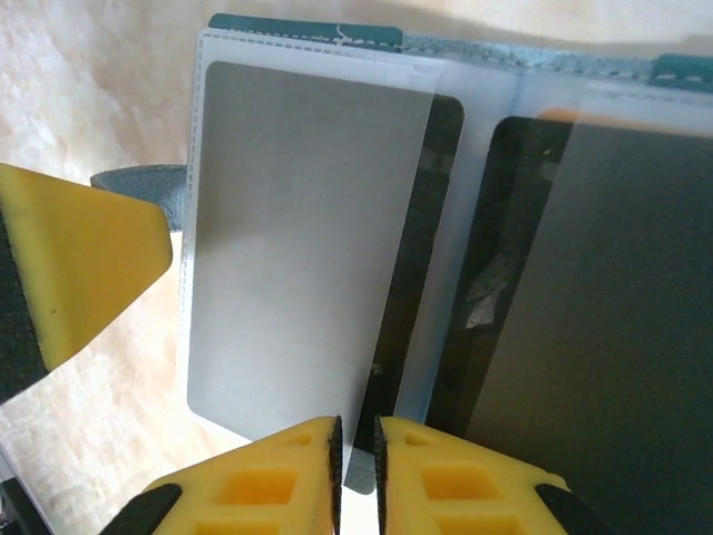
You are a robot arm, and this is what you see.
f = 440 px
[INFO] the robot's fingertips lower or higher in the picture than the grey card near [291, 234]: lower
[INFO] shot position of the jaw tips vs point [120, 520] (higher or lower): higher
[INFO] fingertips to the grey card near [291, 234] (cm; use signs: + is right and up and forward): -1, 4, 2
